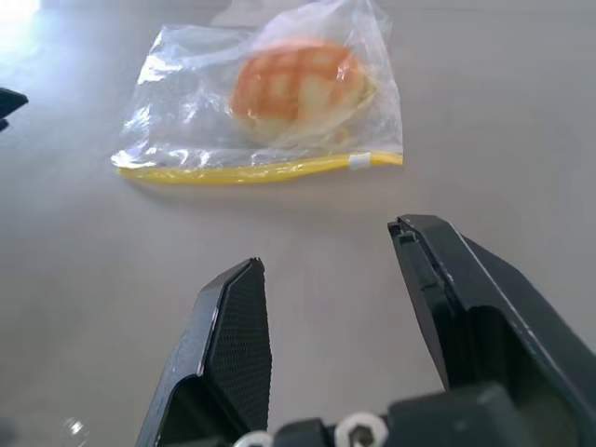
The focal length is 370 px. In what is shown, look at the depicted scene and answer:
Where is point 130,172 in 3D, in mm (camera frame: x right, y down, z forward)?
(-117, -36, 264)

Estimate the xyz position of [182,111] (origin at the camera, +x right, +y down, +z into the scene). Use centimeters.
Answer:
(-8.8, -8.9, 29.3)

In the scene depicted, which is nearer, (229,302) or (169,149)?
(229,302)

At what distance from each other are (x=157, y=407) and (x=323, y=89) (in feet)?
0.71

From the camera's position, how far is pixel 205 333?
6.7 cm

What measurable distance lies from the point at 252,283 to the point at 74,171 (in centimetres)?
24.8

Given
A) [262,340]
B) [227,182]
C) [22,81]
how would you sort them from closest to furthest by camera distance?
1. [262,340]
2. [227,182]
3. [22,81]

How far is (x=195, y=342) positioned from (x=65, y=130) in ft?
1.01

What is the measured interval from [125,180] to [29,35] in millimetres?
286

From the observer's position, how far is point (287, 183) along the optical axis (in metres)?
0.24

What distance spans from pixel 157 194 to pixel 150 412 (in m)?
0.21

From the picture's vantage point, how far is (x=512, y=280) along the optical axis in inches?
2.45

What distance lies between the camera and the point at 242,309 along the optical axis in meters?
0.08

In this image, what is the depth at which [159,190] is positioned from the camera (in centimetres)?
25.5

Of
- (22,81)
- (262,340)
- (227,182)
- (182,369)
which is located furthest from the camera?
(22,81)

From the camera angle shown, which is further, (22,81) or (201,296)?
(22,81)

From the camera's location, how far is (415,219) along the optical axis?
84 mm

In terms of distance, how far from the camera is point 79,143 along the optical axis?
0.29 m

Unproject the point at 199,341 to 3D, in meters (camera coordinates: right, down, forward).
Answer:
(-0.017, 0.021, 0.066)

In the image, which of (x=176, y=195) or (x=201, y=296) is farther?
(x=176, y=195)

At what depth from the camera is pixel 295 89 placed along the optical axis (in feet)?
0.80

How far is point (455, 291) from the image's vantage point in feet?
0.20

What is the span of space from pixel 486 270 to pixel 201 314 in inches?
2.11
